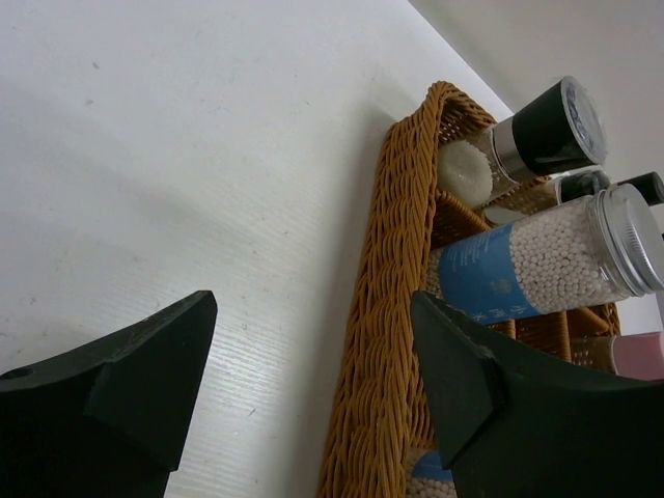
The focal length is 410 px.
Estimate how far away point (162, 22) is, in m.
0.252
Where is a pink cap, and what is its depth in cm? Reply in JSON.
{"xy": [637, 353], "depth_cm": 31.1}
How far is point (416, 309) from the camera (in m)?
0.141
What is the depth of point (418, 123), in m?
0.309
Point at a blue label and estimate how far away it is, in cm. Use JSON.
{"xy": [475, 270], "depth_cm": 24.6}
